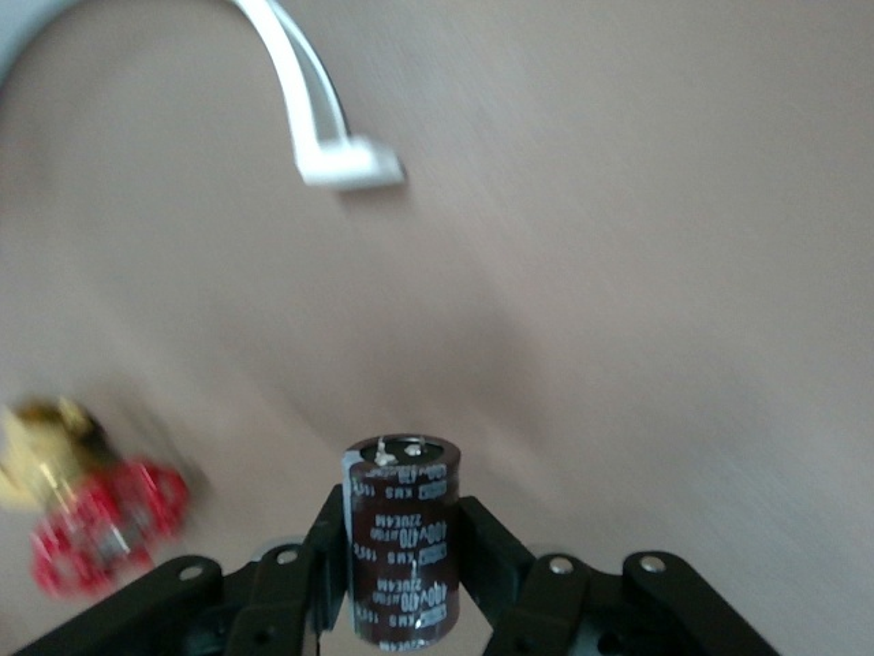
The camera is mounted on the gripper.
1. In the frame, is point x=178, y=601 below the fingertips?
Yes.
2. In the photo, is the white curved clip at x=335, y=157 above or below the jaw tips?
Above.
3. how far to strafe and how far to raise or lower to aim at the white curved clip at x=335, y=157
Left: 2.2 centimetres, up: 11.6 centimetres.
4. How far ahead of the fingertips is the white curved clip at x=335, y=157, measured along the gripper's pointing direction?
0.6 centimetres.
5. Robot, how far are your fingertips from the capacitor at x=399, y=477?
5.2 centimetres.
